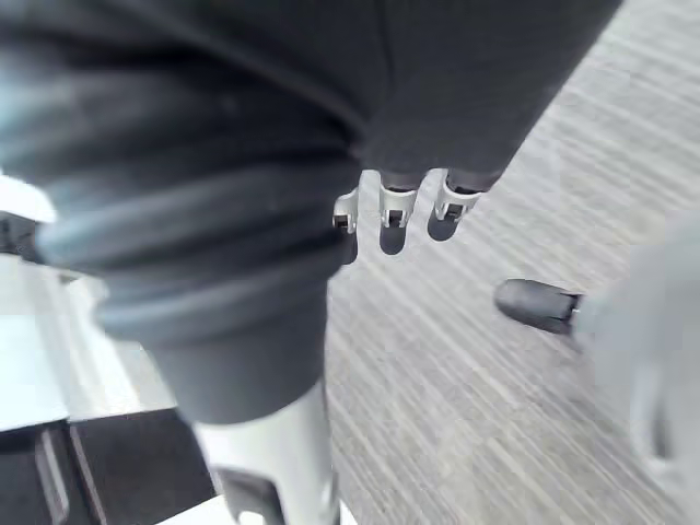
**Please report the distance between the lens and the point at <581, 179>. Measure in inches. Digits only.**
20.6

**Of the point at <564, 334> and the point at <373, 294>, which has the smaller depth?**
point at <564, 334>

**is the point at <447, 199> nearer to camera compared to the point at <652, 174>
Reply YES or NO.**
YES

**please estimate depth for the point at <223, 419>
Measure in inches. Digits only.**
3.3

